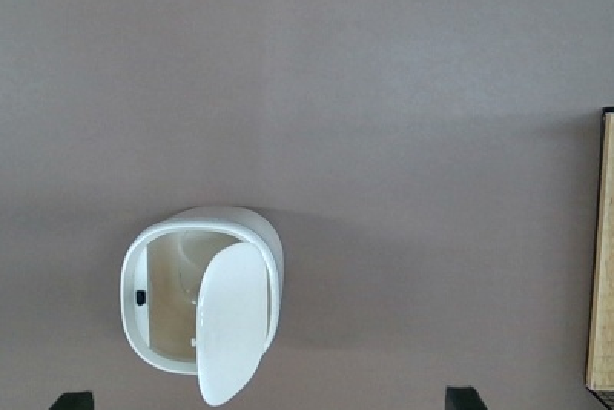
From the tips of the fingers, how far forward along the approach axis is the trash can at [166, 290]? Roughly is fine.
36 cm

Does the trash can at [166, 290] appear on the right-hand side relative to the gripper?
Nope

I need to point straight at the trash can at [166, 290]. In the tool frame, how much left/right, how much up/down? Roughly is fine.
12 cm to the left and 9 cm down

